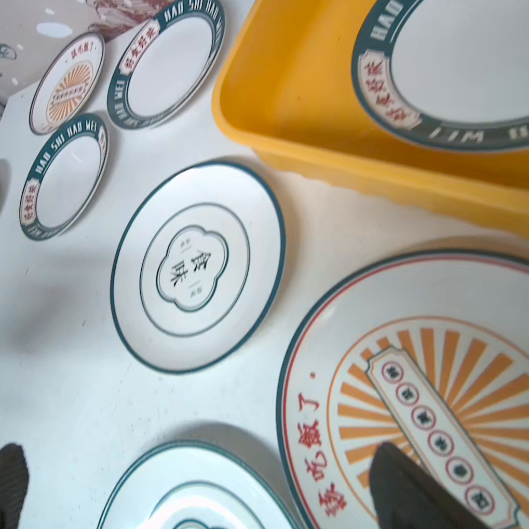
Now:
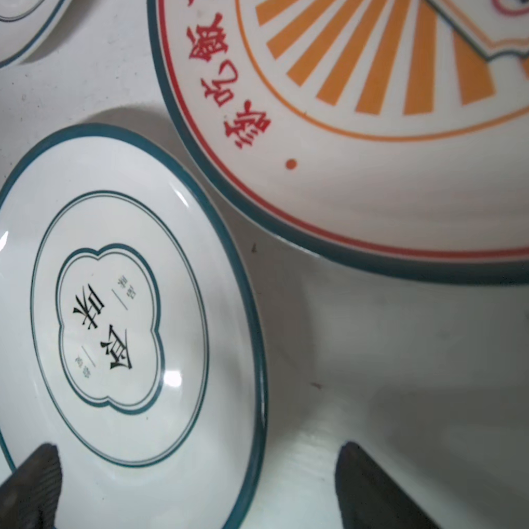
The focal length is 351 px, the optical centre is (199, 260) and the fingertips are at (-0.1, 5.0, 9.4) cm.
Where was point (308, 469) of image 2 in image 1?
out of view
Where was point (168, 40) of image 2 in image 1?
[287, 428]
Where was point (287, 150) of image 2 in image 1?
out of view
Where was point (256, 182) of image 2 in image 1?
out of view
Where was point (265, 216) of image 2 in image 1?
out of view
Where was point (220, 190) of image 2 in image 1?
out of view
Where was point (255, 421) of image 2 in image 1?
out of view
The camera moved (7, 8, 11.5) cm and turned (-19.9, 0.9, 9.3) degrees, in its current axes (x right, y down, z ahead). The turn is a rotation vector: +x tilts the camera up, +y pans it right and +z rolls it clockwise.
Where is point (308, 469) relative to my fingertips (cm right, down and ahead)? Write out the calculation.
Match in image 1: out of view, so can't triangulate
Estimated depth ≈ 11.6 cm
Right of the camera ≈ 3.6 cm
Down from the camera ≈ 6.5 cm
Offset = (right, down, depth) − fingertips = (3.6, 6.5, 11.6) − (-0.1, 5.0, 9.4) = (3.7, 1.5, 2.2) cm
Would closing now pinch that exact spot? no
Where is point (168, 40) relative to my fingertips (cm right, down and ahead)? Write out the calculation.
Match in image 1: (287, 428)
Lens distortion: small, but non-square pixels can throw off triangulation
Estimated depth ≈ 12.1 cm
Right of the camera ≈ -1.1 cm
Down from the camera ≈ -7.1 cm
Offset = (right, down, depth) − fingertips = (-1.1, -7.1, 12.1) − (-0.1, 5.0, 9.4) = (-1.0, -12.1, 2.7) cm
Would closing now pinch that exact spot? no
